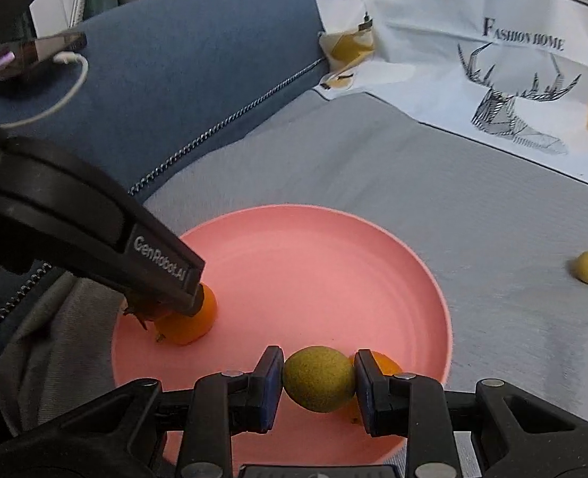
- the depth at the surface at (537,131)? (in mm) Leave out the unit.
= 409
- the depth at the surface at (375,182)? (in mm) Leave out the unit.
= 352
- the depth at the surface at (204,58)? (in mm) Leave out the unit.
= 345
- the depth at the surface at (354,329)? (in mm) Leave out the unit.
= 235
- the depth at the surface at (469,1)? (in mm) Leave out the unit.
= 450
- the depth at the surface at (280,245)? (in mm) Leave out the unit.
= 285
